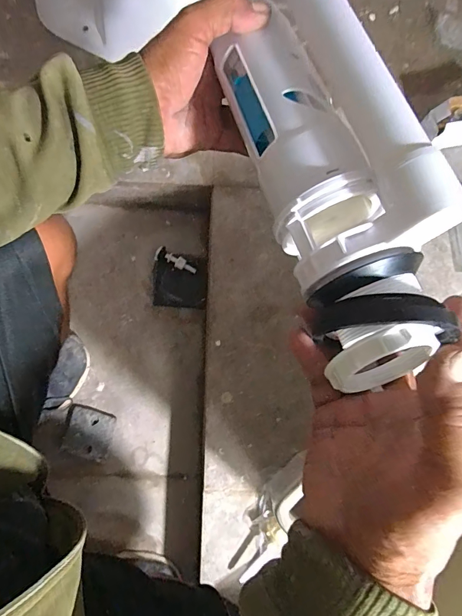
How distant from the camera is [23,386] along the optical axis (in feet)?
1.205

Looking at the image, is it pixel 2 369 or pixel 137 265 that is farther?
pixel 137 265

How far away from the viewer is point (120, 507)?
0.642m

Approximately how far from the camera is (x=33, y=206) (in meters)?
0.282

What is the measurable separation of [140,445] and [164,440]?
42mm

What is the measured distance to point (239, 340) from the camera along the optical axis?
0.639 metres

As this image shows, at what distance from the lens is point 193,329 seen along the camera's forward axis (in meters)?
0.717

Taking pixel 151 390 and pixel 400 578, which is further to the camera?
pixel 151 390

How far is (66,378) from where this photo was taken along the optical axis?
0.642 metres

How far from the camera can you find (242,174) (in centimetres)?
70.9

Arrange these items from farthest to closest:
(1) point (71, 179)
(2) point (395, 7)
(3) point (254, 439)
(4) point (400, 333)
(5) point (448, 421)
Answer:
1. (2) point (395, 7)
2. (3) point (254, 439)
3. (1) point (71, 179)
4. (4) point (400, 333)
5. (5) point (448, 421)

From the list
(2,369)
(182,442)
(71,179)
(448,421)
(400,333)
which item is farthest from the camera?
(182,442)

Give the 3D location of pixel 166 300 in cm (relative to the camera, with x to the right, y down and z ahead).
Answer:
(-12.3, -1.5, 72.9)

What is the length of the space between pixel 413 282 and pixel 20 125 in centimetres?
27.8

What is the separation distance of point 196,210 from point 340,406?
566mm

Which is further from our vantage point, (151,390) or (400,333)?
(151,390)

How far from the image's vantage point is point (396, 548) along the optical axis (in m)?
0.195

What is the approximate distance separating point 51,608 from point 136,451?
1.547 feet

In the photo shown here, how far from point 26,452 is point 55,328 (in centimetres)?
11.7

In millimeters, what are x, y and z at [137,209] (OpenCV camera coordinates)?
(-189, -196, 766)

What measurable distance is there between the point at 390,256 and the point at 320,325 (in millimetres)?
59

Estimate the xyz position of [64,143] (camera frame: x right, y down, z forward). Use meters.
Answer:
(-0.120, -0.118, 0.273)

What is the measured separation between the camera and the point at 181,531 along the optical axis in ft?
2.114
